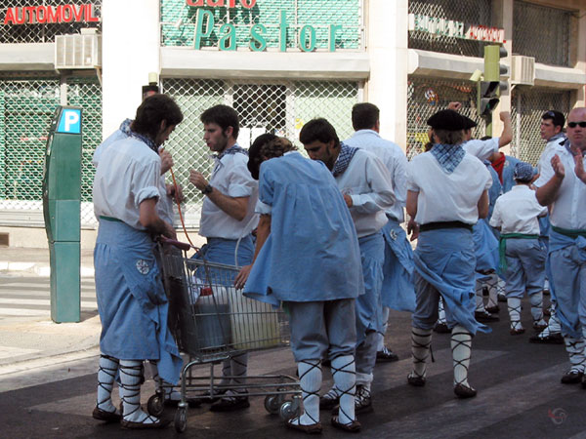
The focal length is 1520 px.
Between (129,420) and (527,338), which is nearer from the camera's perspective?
(129,420)

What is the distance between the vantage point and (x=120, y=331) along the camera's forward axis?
359 inches

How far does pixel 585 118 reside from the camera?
11.2 meters

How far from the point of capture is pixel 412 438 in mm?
8917

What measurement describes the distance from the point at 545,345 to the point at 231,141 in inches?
192

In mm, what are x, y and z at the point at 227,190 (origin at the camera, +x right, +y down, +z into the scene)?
(-446, -195, 10252)

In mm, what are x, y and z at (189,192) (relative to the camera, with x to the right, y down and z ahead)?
(-1903, -496, 28011)

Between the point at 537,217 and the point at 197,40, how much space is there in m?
12.5

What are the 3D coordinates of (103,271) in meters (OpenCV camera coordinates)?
(-1.16, 0.32, 9.24)

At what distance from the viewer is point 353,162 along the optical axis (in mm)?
10178

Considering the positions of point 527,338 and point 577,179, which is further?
point 527,338

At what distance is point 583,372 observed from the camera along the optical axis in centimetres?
1131

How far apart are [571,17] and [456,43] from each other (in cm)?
665

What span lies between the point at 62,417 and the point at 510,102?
82.5 feet

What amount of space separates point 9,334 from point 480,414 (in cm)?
619

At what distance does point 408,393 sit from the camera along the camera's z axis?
1082cm

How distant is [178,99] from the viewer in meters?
27.7

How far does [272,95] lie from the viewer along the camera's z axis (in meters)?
28.5

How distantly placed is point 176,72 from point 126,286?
726 inches

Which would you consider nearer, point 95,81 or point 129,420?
point 129,420

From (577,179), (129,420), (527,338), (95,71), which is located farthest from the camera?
(95,71)

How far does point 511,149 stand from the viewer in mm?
34659

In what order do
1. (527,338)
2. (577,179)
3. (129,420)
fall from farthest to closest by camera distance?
(527,338) → (577,179) → (129,420)
